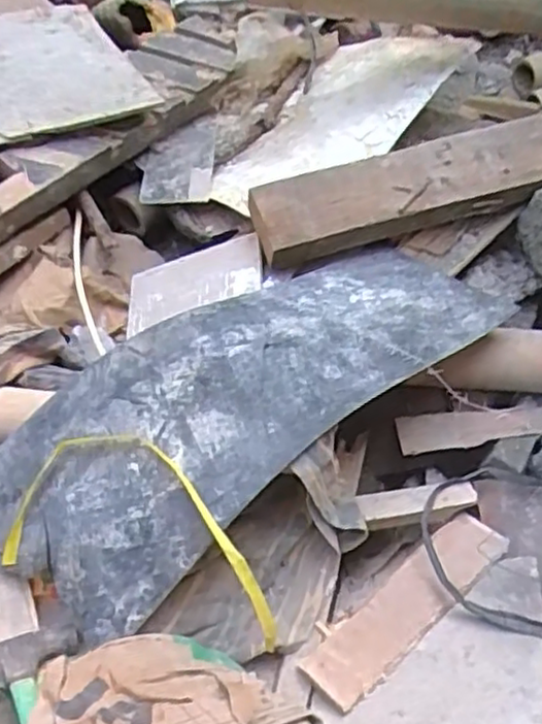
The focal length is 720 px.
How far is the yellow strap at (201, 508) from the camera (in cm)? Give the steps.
Endpoints: (3, 542), (277, 632)
Real size ~ 24.1 cm
Apparent size = sqrt((277 - 3)**2 + (632 - 542)**2) = 288 px
Depth = focal length * real size / apparent size = 720 * 24.1 / 288 = 60.2 cm
